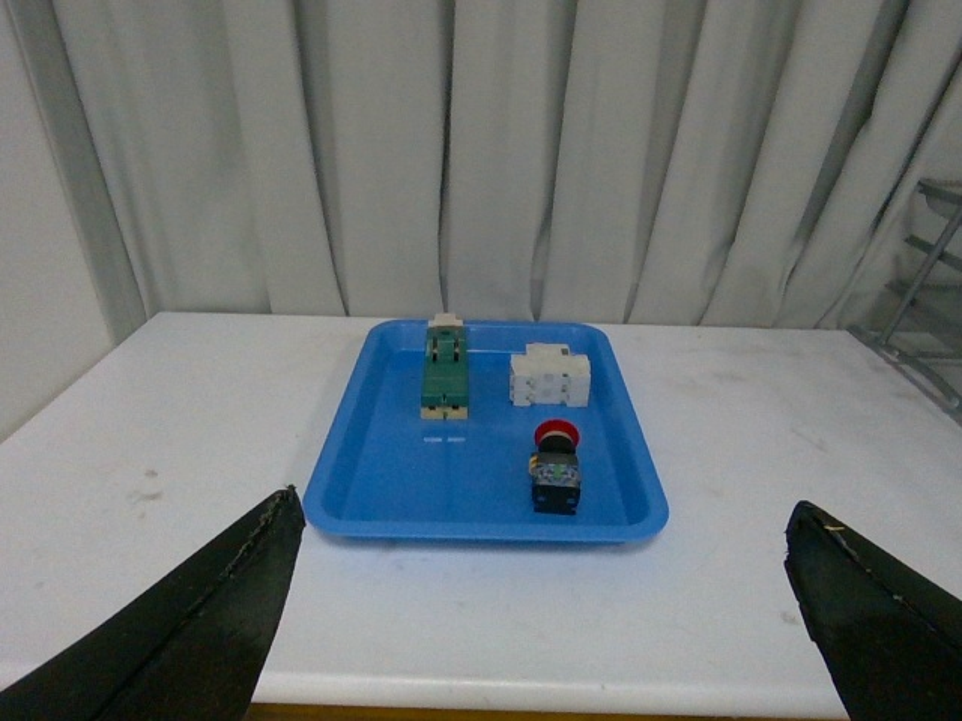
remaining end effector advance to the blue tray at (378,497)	287mm
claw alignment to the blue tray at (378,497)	Left 90mm; down 260mm
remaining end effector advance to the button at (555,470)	285mm
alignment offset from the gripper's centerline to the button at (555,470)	Right 49mm; down 230mm
